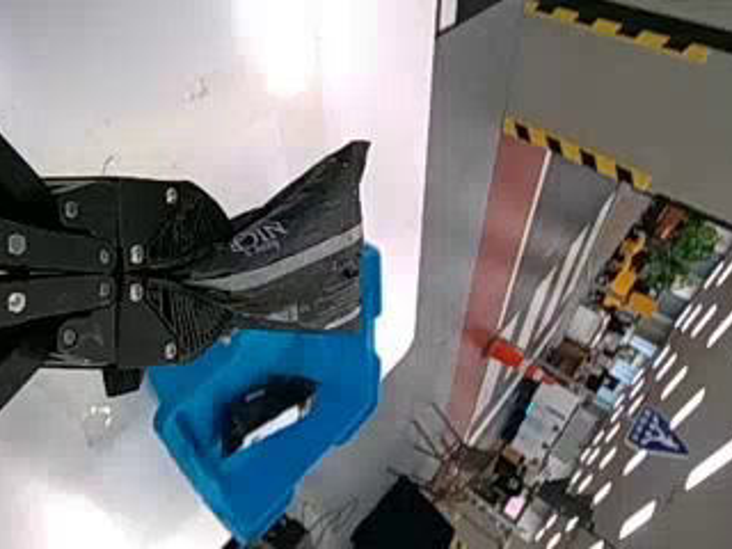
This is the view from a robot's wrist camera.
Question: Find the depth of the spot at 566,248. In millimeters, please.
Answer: 5553 mm

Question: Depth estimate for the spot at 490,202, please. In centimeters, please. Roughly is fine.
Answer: 311 cm

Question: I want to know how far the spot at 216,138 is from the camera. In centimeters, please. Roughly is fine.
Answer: 35 cm

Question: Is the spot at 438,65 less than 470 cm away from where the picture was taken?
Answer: Yes

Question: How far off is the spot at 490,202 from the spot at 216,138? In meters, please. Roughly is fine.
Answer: 2.93 m

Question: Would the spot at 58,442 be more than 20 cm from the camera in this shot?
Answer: Yes

